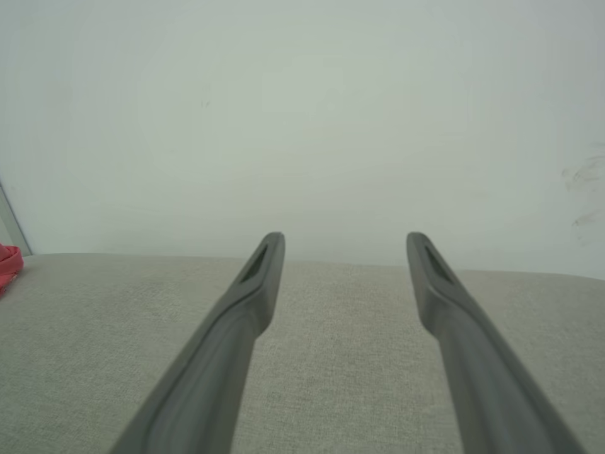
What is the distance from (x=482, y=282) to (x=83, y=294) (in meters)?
0.556

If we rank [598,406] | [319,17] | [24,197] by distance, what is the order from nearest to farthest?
1. [598,406]
2. [319,17]
3. [24,197]

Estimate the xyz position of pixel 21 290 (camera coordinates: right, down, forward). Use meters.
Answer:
(-0.415, 0.094, 0.489)

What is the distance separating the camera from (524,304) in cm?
34.5

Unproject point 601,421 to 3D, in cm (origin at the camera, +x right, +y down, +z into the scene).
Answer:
(23.4, 15.4, 20.5)

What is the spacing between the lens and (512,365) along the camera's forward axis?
2.26 inches

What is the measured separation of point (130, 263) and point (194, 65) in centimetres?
38.8

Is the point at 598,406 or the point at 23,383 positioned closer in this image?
the point at 598,406

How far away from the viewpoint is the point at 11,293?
0.482 meters

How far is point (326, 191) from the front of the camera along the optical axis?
0.632 meters

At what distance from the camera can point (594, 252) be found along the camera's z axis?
531 mm

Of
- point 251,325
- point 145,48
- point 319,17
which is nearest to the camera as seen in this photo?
point 251,325

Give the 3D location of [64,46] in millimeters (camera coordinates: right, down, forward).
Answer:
(-493, -375, 670)

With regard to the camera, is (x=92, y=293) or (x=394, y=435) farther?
(x=92, y=293)

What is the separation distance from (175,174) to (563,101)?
771 mm

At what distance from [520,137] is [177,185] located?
27.73 inches

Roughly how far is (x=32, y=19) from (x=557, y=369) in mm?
1063

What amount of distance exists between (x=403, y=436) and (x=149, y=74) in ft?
2.407

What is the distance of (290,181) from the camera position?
64.5 cm

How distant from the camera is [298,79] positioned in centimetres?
57.1

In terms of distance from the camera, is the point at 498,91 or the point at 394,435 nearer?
the point at 394,435

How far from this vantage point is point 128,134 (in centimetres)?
70.6

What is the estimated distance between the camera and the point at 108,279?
0.496 m
